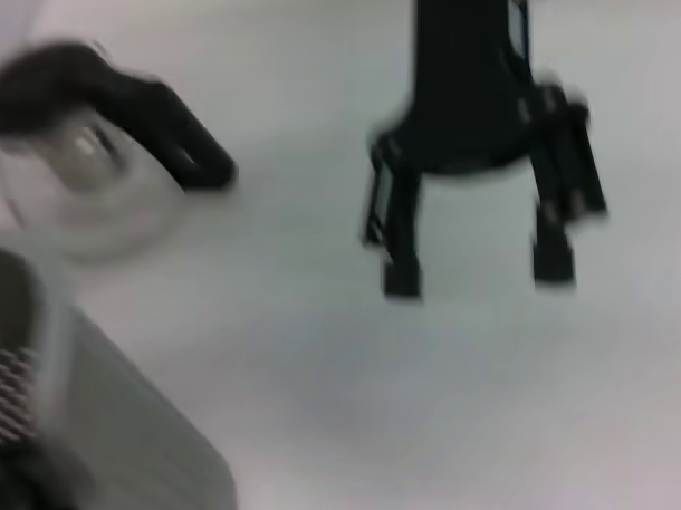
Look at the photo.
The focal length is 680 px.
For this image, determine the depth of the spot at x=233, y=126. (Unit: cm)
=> About 54.3 cm from the camera.
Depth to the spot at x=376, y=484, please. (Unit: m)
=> Maybe 0.353 m.
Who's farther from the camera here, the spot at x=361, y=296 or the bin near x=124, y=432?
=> That's the spot at x=361, y=296.
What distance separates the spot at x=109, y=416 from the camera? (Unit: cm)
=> Roughly 21.8 cm from the viewpoint.
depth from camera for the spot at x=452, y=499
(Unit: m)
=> 0.341 m, roughly.
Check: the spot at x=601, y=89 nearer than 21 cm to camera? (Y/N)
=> N
